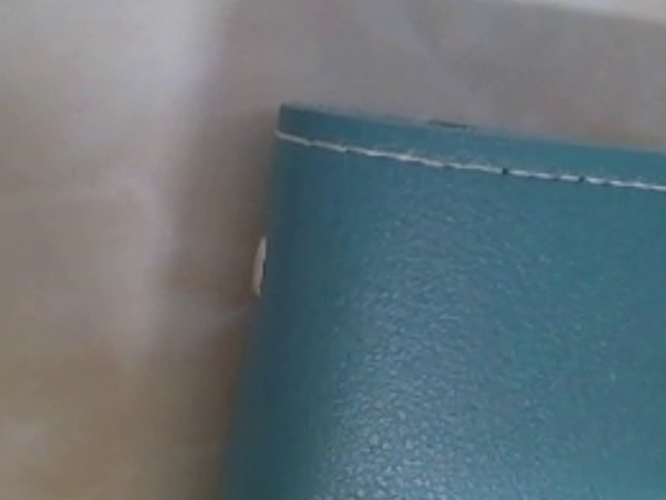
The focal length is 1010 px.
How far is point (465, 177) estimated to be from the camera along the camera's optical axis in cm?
9.1

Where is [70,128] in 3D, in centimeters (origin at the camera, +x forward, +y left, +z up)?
(8.9, 2.4, 1.1)

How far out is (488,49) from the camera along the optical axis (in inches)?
4.34

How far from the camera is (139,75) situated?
91 mm

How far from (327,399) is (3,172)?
3.5 cm

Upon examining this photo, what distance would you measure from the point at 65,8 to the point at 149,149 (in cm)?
1.5

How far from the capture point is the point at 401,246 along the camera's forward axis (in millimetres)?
90

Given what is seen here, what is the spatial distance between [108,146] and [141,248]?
10mm

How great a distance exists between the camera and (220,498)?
104 mm

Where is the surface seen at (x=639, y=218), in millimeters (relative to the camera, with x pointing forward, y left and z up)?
(102, -30, 3)

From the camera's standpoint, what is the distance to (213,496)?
106 mm

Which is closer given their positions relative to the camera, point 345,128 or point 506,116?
point 345,128

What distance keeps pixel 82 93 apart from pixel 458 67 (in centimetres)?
4.1

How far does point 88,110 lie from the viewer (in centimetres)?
9.0

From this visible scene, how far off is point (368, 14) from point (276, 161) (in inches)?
0.77

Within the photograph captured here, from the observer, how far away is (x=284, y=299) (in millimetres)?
91

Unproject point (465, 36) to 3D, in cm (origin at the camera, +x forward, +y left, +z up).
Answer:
(10.9, -1.4, 2.3)

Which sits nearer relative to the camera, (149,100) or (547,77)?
(149,100)

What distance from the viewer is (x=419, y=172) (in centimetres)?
8.9

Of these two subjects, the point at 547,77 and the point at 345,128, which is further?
the point at 547,77
